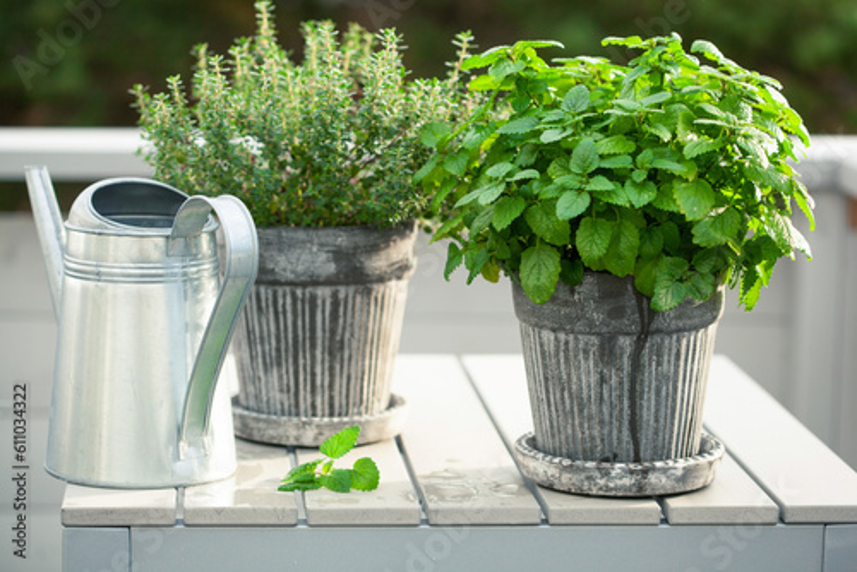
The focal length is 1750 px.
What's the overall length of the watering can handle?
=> 0.6 feet.
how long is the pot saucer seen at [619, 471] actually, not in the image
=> 0.5 feet.
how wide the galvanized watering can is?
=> 0.4 feet.
